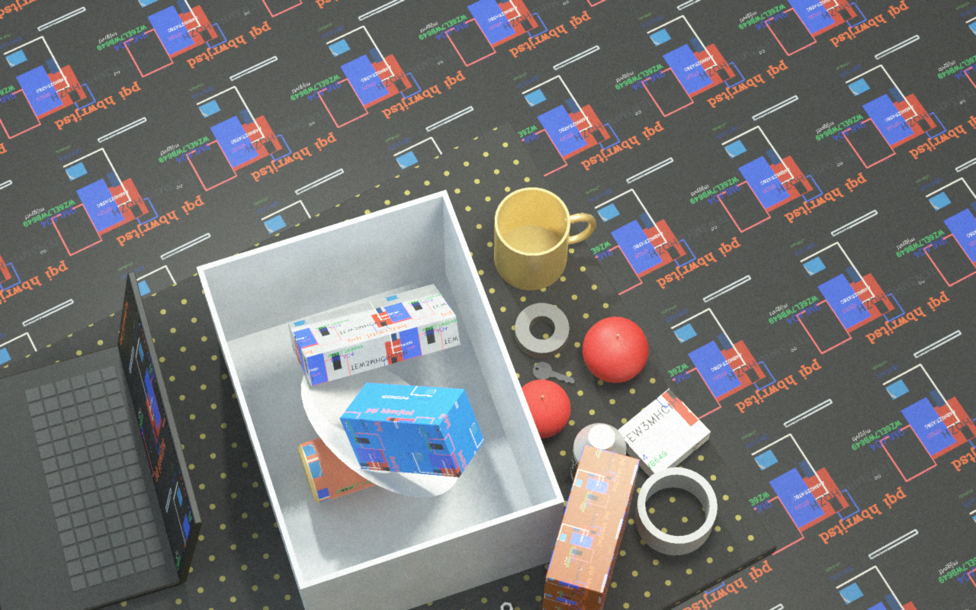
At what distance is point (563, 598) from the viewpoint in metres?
2.294

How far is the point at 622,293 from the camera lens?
11.855 feet

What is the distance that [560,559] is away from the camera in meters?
2.249

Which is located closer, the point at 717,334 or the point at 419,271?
the point at 419,271

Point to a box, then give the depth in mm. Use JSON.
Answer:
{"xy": [591, 531], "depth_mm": 2262}

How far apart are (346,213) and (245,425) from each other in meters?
0.309

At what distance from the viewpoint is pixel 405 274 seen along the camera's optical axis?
2.590 metres

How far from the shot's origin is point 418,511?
250.2 cm

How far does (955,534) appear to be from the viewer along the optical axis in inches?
135.59

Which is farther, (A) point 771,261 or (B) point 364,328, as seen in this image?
(A) point 771,261

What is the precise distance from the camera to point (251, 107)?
375.5 centimetres

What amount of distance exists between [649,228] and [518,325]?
1121mm

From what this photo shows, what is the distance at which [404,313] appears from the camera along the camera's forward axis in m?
2.434

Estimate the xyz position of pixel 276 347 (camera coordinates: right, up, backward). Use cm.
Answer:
(-26.1, -5.2, -258.6)

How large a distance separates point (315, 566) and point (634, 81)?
5.112 feet

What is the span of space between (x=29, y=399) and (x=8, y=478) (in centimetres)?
10.1

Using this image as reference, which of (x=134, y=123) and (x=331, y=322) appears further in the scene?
(x=134, y=123)

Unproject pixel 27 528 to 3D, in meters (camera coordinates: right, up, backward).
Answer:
(-0.546, -0.264, -2.483)
